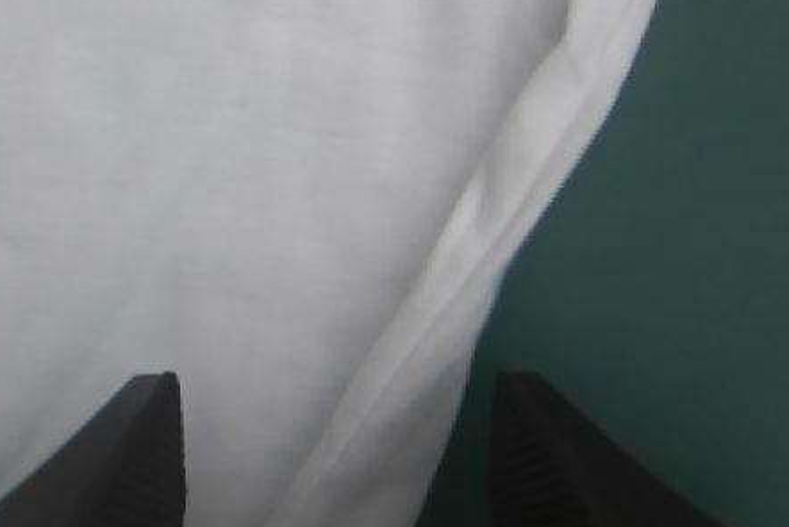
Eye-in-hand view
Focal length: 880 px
lateral correction for the T-shirt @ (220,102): Left by 1.9 cm
remaining TCP advance to the T-shirt: 4.7 cm
